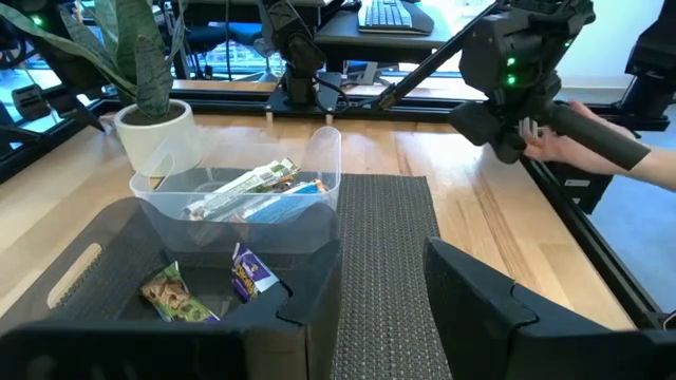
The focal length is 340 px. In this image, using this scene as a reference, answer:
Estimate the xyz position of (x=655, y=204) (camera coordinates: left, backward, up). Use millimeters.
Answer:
(-1776, -1912, -59)

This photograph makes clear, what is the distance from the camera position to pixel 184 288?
0.963 feet

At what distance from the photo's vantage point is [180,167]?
0.456 meters

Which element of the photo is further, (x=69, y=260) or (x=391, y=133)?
(x=391, y=133)

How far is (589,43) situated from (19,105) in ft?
12.168

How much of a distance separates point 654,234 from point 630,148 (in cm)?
189.4

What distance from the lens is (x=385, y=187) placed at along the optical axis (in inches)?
18.13

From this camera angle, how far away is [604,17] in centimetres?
275.4

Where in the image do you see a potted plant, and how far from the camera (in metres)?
(148, 116), 0.452 metres

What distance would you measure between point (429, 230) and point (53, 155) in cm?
55.5

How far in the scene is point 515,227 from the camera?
40.1 cm

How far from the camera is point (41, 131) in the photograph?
1.700 feet

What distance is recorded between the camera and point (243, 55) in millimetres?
2649

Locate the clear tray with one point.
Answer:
[254,189]

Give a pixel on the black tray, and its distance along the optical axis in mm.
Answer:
(169,290), 289 mm

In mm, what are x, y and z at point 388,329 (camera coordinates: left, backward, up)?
(-40, -291, -116)

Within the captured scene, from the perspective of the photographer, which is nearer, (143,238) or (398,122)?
(143,238)

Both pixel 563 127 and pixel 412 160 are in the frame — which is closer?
pixel 563 127

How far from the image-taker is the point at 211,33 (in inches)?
93.39

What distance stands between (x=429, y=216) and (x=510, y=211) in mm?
106
